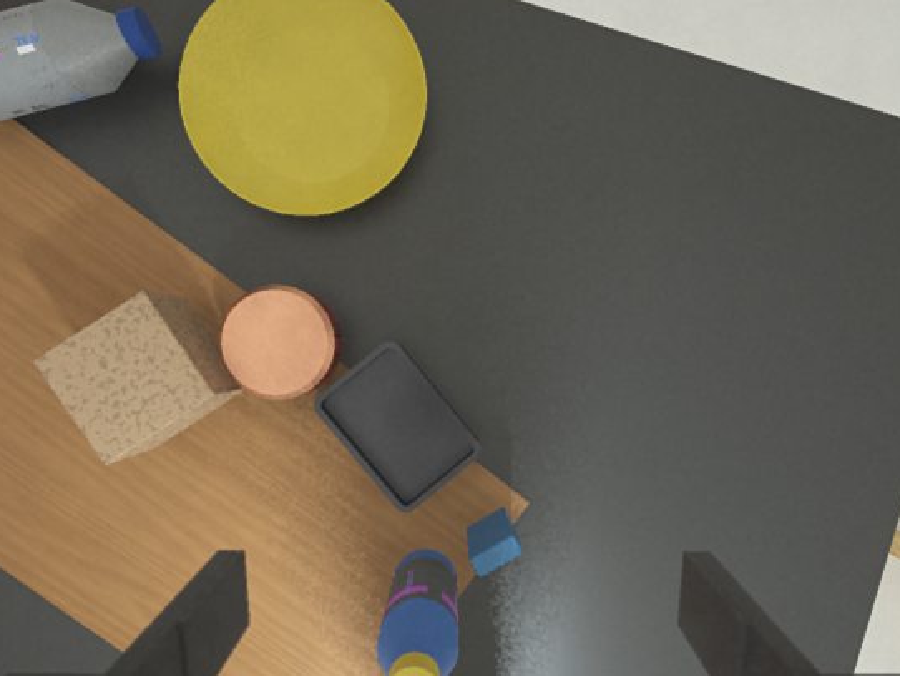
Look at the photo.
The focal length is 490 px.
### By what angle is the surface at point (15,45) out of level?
18°

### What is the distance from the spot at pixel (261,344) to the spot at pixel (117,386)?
0.096 m

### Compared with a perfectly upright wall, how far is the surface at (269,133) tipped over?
90°

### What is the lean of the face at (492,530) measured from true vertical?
0°

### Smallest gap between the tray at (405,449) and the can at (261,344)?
0.006 m

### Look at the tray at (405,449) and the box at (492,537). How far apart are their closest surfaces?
0.042 m

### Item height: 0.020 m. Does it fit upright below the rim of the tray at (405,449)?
no

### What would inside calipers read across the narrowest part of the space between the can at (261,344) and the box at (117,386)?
0.006 m

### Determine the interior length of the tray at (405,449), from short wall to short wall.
0.106 m

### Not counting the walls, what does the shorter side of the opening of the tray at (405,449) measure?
0.072 m

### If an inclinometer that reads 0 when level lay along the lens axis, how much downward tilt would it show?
89°

